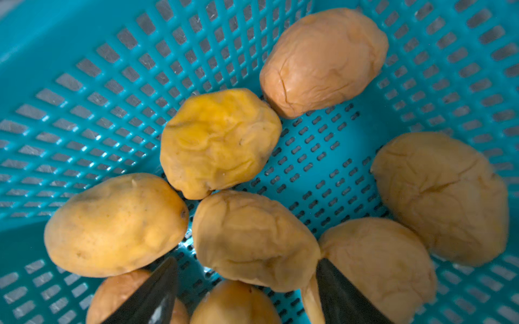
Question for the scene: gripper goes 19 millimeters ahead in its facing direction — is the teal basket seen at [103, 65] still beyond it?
Yes.
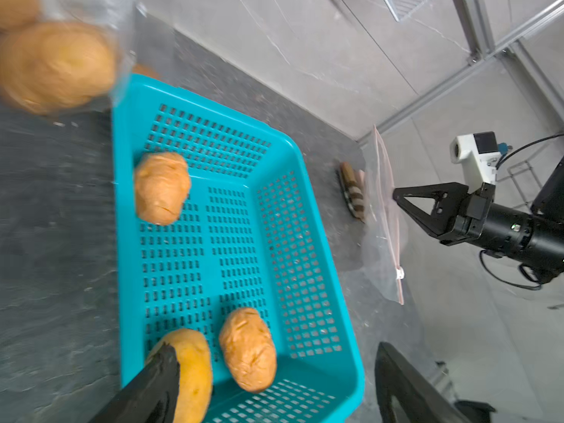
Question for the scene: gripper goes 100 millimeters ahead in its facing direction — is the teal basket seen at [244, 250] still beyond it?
Yes.
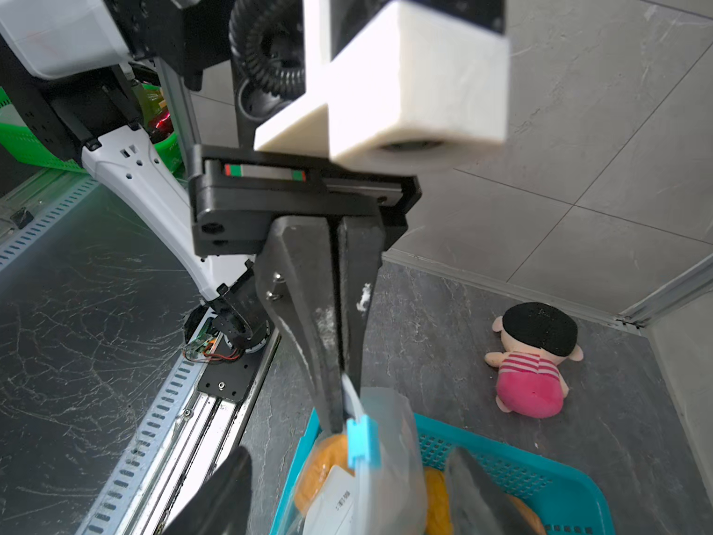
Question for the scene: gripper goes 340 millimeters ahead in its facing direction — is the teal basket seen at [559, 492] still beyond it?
No.
